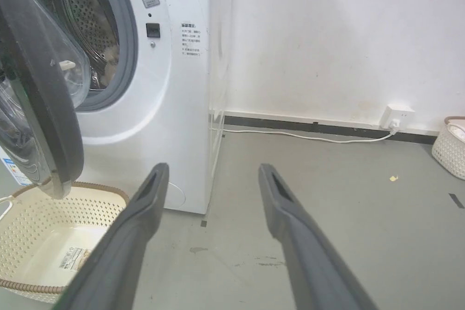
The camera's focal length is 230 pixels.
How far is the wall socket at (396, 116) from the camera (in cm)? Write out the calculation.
Real span ≈ 11.4 cm
Edges: (383, 115), (412, 119)
Span in pixels = √((412 - 383)² + (119 - 115)²) = 29 px
Distance from the camera = focal length · real span / span in pixels = 230 · 11.4 / 29 = 90.4 cm
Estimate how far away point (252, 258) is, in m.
0.57
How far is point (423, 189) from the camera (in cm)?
75.6
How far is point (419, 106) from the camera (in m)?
0.87
